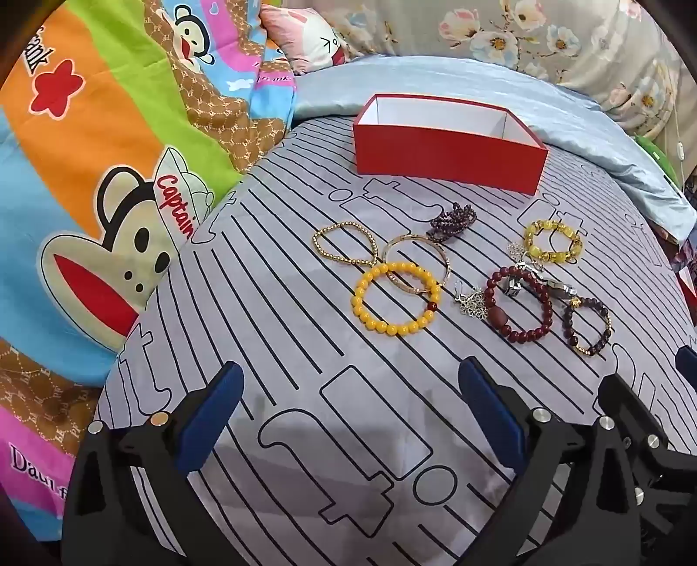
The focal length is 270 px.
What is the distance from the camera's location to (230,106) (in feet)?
1.240

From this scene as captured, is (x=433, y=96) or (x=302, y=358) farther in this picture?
(x=433, y=96)

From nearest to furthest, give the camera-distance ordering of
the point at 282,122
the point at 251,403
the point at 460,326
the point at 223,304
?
the point at 251,403 → the point at 460,326 → the point at 223,304 → the point at 282,122

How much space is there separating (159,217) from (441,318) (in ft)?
0.953

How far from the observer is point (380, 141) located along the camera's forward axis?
0.265 metres

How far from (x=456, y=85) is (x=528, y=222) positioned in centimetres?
54.2

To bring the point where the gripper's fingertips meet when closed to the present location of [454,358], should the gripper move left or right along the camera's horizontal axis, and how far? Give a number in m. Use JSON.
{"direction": "right", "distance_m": 0.070}

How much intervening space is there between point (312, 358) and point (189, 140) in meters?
0.308

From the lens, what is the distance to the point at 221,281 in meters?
0.222

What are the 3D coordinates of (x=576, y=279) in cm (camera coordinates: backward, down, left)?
(-18.5, -0.3, -21.4)

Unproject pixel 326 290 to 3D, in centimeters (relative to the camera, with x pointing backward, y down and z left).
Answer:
(-20.7, 0.6, 1.7)

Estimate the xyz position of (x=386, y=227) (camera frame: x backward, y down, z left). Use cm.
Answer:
(-24.3, -5.1, -3.5)

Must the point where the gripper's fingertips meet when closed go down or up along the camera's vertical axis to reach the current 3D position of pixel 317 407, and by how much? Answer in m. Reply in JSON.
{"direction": "down", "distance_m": 0.042}

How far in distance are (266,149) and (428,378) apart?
0.447 meters

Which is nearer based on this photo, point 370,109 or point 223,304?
point 223,304

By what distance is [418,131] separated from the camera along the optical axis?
0.243m

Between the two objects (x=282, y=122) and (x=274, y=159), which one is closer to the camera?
(x=274, y=159)

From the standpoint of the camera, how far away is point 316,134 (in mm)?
407

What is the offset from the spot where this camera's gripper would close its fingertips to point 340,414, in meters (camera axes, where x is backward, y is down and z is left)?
(-0.018, 0.045, 0.004)

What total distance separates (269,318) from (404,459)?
136 millimetres

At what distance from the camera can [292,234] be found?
25.0cm

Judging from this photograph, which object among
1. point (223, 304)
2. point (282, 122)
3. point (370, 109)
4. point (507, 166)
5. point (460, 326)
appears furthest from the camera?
point (282, 122)

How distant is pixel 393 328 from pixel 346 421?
0.222 feet

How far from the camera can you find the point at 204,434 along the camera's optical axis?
2.85 inches

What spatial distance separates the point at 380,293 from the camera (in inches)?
7.93

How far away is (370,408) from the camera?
149mm

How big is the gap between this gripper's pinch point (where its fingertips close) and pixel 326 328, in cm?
5.8
